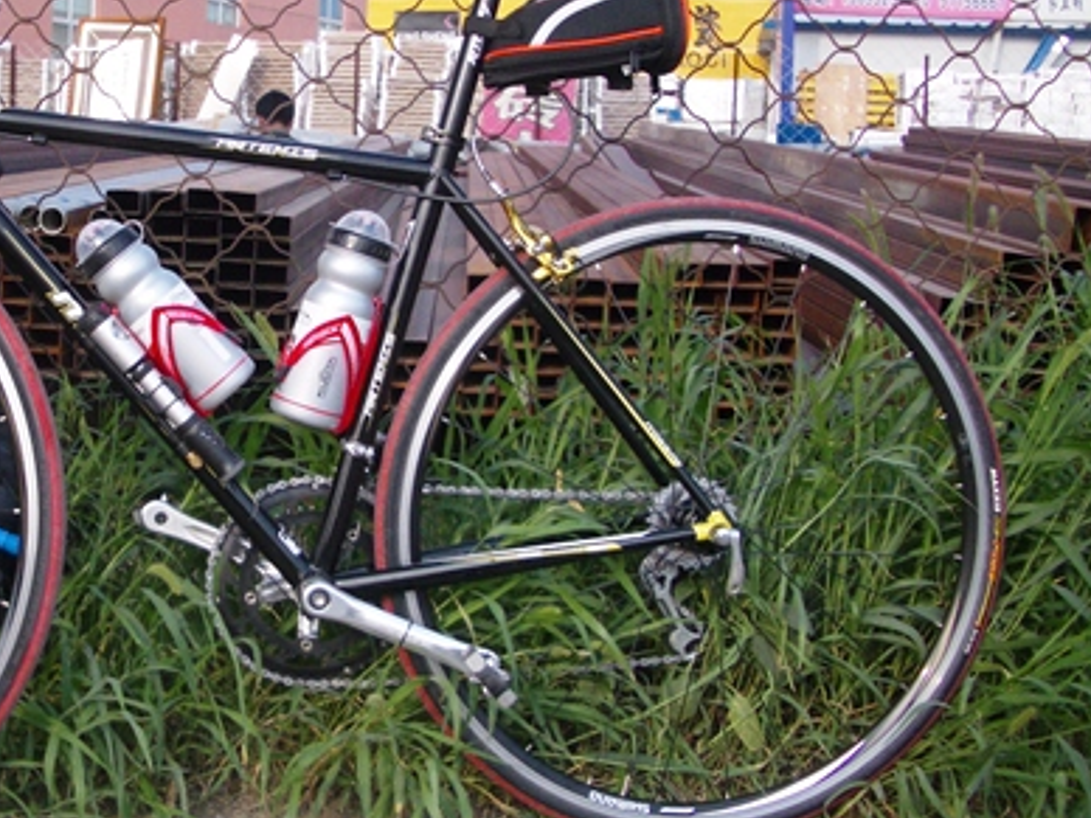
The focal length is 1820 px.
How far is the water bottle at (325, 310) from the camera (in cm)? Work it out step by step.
Opposite edges: (370, 210), (305, 426)
Actual size ~ 23.2 cm
Apparent size = sqrt((370 - 305)**2 + (426 - 210)**2) = 226 px
Distance = focal length * actual size / apparent size = 1820 * 23.2 / 226 = 186.8 cm
